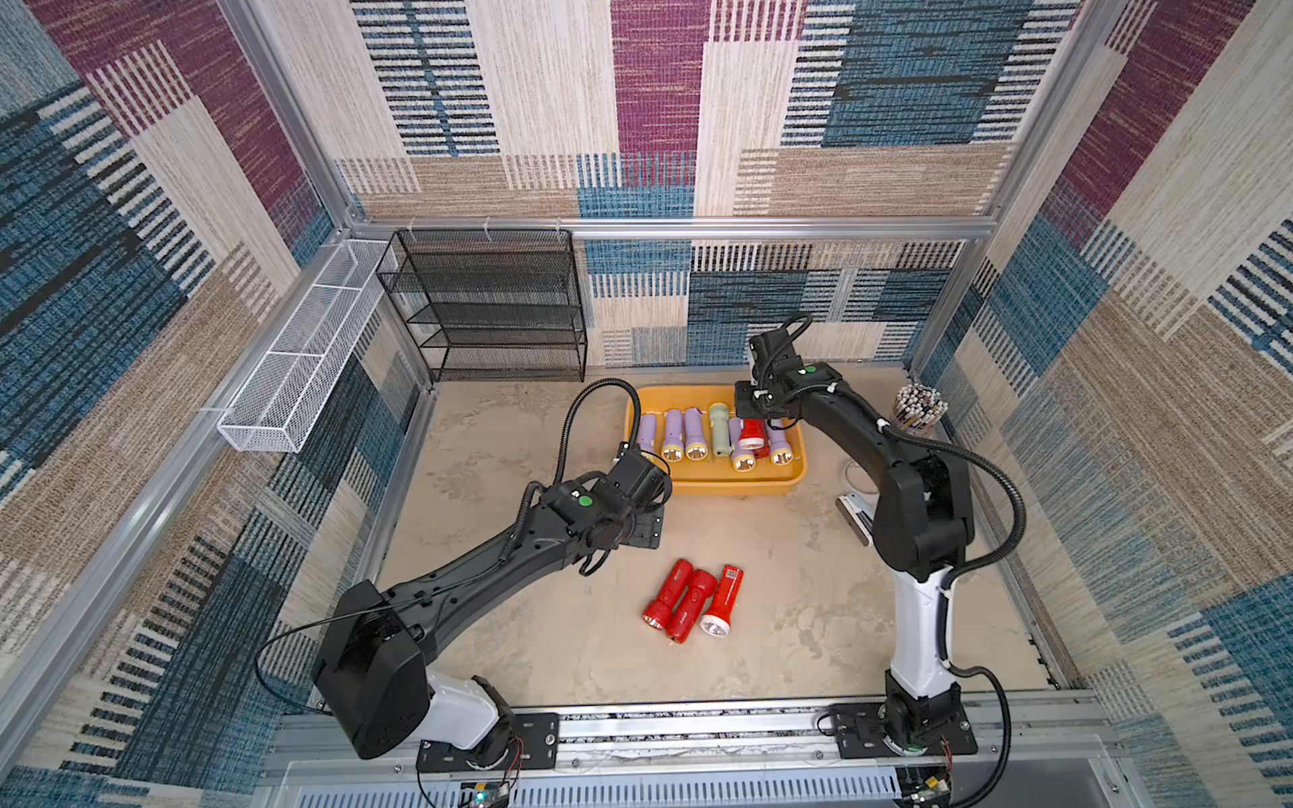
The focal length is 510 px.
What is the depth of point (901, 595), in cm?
61.7
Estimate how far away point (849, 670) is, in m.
0.809
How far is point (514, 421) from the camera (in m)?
1.139
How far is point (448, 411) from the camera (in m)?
1.178
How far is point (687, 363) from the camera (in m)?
1.256
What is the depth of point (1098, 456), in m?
0.758
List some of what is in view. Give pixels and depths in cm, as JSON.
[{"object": "black wire shelf rack", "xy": [483, 304], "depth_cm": 111.6}]
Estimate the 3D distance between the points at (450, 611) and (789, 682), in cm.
57.8
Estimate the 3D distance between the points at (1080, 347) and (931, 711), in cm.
58.1
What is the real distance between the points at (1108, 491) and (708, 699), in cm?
66.4
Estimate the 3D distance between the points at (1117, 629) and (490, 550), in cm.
88.0
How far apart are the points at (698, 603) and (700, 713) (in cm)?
15.9
